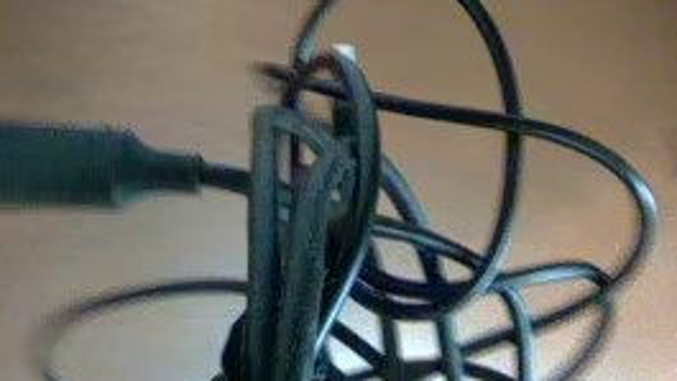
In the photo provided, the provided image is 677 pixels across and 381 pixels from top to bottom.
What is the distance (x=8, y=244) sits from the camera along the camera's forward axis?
338 millimetres

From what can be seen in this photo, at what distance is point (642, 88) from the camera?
0.73 meters

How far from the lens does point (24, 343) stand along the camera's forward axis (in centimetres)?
33.7

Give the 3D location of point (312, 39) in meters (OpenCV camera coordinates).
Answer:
(-0.016, -0.087, 0.473)

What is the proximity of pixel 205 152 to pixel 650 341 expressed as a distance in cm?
42.7

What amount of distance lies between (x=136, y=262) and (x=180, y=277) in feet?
0.08

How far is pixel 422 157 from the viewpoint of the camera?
523mm

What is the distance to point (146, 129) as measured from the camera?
390 mm

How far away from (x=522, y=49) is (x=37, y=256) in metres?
0.40

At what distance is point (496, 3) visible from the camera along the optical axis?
0.60 meters

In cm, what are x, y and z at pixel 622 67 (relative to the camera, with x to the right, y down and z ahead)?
(24.0, -10.6, 71.6)

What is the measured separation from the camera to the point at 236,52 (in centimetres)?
43.4

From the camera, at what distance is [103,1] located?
1.258ft

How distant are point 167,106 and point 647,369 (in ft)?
1.49

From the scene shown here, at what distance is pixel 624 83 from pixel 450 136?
24.5 centimetres

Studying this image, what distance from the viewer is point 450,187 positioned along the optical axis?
0.54 m

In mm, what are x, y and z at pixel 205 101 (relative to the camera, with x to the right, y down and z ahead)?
(-68, -46, 417)
